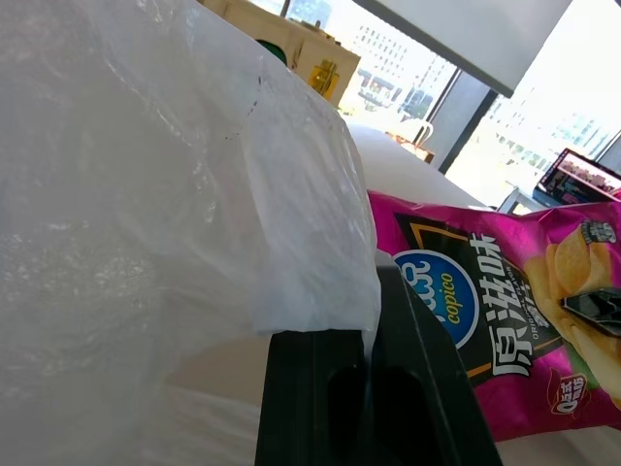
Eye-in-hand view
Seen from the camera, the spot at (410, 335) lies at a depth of 6.2 centimetres.
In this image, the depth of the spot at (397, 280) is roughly 7.1 centimetres.
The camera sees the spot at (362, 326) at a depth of 6.4 centimetres.
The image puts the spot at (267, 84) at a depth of 8.0 centimetres.
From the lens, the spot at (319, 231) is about 6.7 centimetres away.
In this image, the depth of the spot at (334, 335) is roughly 6.3 centimetres.
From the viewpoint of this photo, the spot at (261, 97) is 7.9 centimetres away.
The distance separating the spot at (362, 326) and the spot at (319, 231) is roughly 1.8 centimetres.
